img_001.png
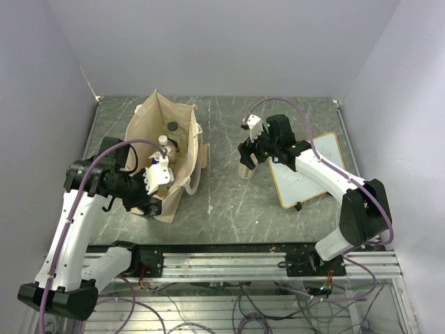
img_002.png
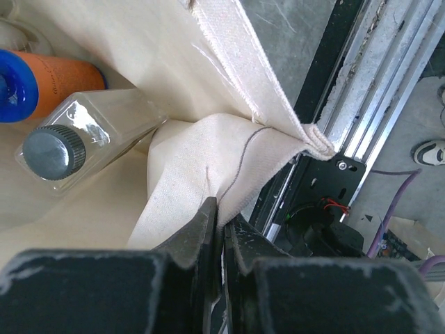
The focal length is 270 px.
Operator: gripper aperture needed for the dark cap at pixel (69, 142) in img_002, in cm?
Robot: 4 centimeters
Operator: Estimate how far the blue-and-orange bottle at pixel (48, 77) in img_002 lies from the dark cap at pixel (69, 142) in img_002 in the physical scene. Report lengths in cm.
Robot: 10 centimeters
